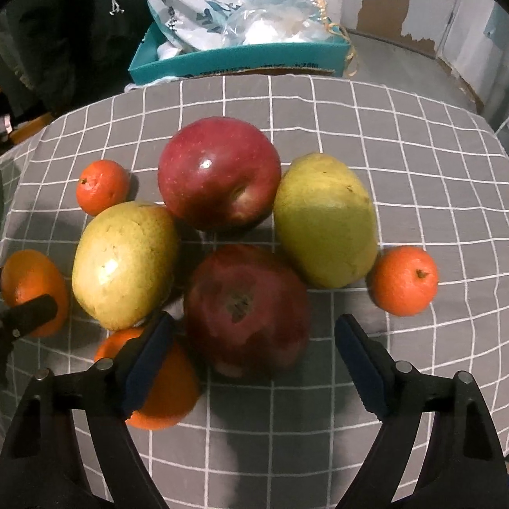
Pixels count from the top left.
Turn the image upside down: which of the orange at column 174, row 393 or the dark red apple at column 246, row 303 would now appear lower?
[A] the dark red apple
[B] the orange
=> A
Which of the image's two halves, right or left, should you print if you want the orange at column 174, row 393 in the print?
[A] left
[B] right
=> A
